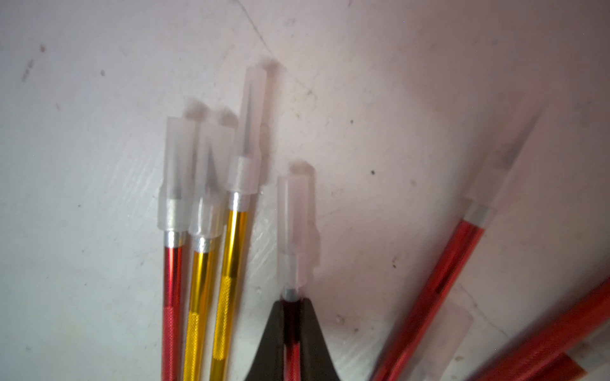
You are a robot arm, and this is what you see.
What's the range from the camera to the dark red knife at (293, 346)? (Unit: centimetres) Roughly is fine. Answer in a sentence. The z-distance from the camera to the dark red knife at (293, 346) is 9 centimetres.
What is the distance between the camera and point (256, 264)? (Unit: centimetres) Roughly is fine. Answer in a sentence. Point (256, 264) appears at a camera distance of 10 centimetres.
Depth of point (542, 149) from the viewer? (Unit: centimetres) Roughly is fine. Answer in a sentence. Point (542, 149) appears at a camera distance of 8 centimetres.
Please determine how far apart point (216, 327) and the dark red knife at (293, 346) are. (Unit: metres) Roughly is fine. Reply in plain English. Straight-line distance, point (216, 327) to the dark red knife at (293, 346): 0.04 metres.
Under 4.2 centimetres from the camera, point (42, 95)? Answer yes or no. No.
